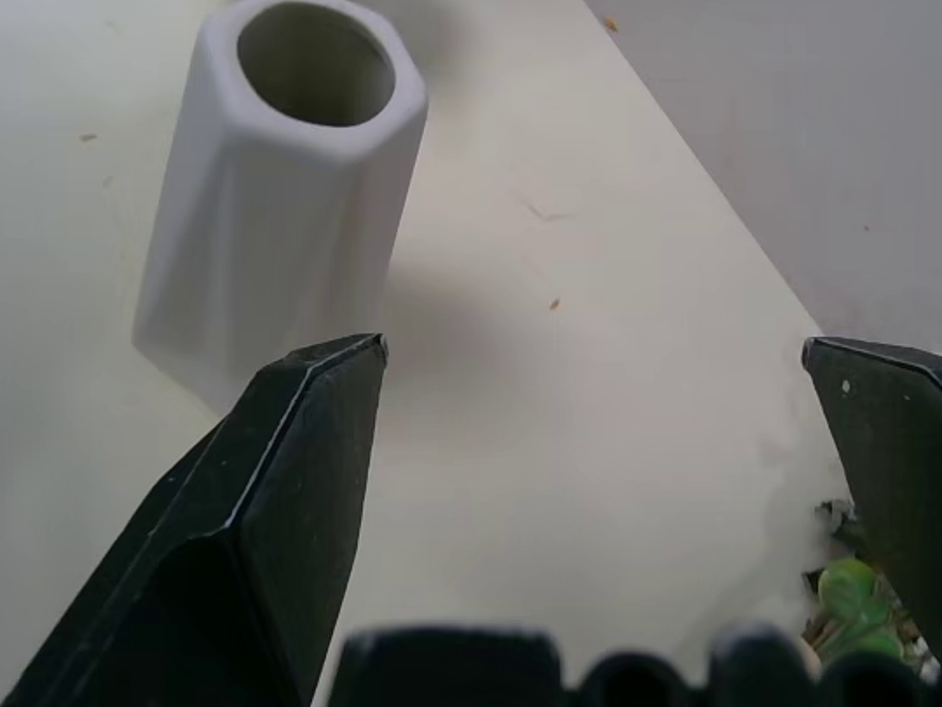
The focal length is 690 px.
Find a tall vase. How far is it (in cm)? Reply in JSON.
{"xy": [248, 288], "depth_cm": 17.2}
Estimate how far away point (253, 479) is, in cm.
6.1
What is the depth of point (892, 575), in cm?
8.3
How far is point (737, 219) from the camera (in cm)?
40.2
